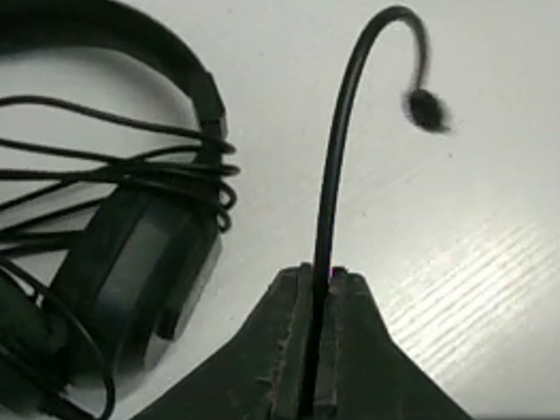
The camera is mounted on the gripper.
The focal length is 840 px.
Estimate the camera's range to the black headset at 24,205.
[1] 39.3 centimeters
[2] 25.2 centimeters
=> 1
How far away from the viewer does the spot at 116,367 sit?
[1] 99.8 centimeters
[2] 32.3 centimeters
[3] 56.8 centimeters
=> 2
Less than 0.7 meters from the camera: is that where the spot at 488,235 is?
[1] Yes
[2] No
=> 1
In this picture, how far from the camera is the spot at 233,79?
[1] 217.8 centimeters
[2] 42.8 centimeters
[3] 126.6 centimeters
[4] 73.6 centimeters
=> 2
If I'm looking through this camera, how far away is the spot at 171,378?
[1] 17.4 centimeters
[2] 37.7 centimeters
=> 2
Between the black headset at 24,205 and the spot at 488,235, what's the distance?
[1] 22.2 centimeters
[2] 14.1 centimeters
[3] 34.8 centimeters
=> 1
